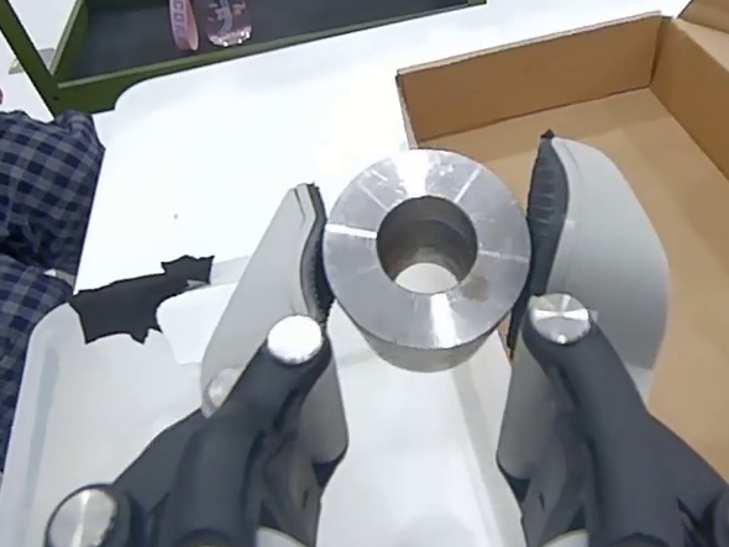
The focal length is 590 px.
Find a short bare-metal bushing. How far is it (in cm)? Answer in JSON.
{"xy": [438, 205], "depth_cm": 11.7}
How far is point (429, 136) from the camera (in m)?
0.464
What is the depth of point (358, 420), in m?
0.320
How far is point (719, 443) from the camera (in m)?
0.285
